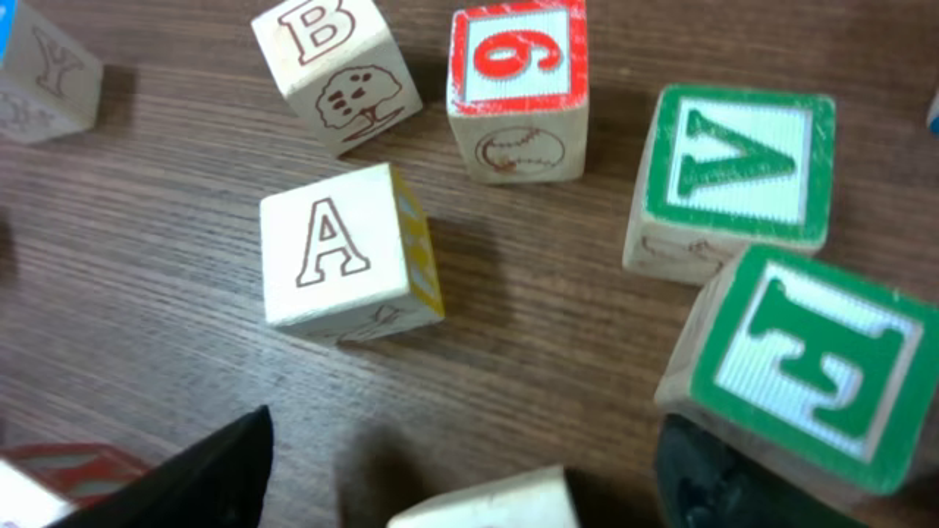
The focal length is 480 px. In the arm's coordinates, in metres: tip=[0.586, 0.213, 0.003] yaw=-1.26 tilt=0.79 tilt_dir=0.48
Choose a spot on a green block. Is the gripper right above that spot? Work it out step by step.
Green block: at (816, 371)
Spot straight below the gripper: (474, 436)
Error right in the picture ~ 0.056 m
Error up in the picture ~ 0.009 m
Picture right, in the arm's axes = (cos(yaw), sin(yaw)) = (cos(-1.26), sin(-1.26)) = (0.306, -0.952)
Picture up, in the arm's axes = (-sin(yaw), cos(yaw)) = (0.952, 0.306)
Move = error right * picture right + error up * picture up = 0.056 * (0.306, -0.952) + 0.009 * (0.952, 0.306) = (0.026, -0.051) m
Target = tip + move = (0.586, 0.213) + (0.026, -0.051) = (0.612, 0.162) m
Length of the move = sqrt(0.026**2 + (-0.051)**2) = 0.057 m
Lined up (within 0.02 m)? 0.057 >= 0.02, so no
